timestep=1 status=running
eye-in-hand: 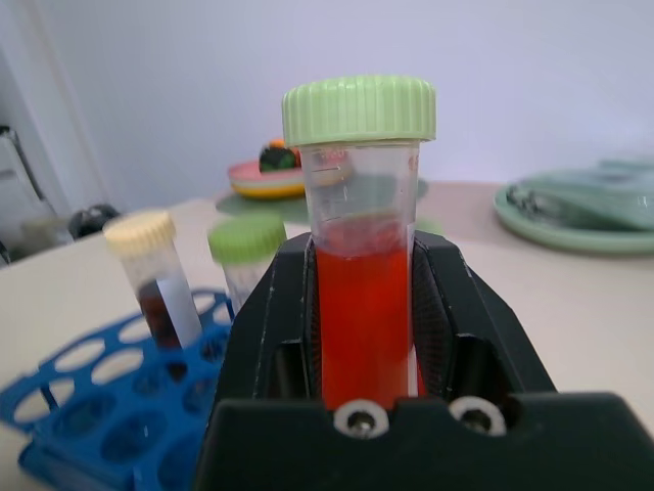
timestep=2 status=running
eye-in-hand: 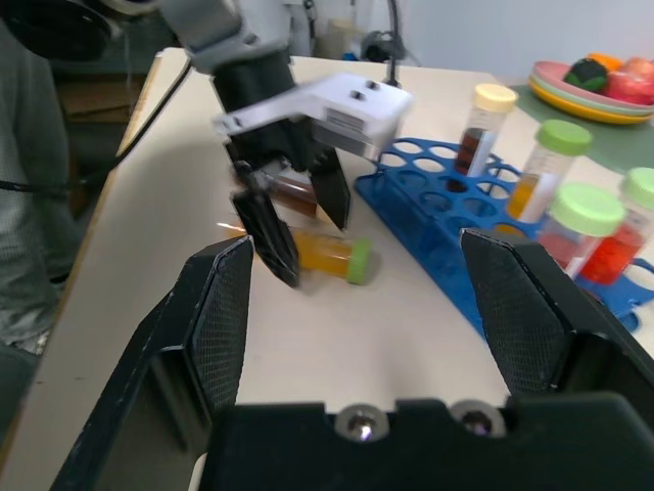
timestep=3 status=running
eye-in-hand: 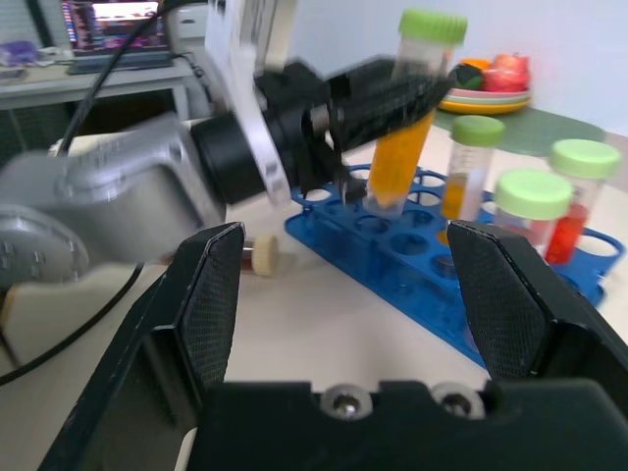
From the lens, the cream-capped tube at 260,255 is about 0.302 meters away.
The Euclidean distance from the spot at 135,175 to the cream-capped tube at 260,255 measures 0.149 meters.
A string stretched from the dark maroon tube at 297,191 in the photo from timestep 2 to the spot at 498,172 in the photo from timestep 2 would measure 0.196 meters.
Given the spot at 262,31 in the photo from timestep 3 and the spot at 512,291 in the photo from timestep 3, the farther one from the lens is the spot at 262,31 in the photo from timestep 3.
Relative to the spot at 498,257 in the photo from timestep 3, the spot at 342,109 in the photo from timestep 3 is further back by 0.096 meters.
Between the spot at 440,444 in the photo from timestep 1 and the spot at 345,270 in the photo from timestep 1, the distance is 0.041 meters.
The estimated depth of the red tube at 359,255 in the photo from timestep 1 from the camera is 0.084 meters.
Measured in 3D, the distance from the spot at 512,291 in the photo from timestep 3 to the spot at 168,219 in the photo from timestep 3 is 0.147 meters.
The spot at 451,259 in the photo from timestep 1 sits 0.082 meters from the camera.
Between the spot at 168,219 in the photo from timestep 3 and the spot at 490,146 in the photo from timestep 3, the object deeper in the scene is the spot at 490,146 in the photo from timestep 3.
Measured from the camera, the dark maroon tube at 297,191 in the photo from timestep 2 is 0.343 meters away.
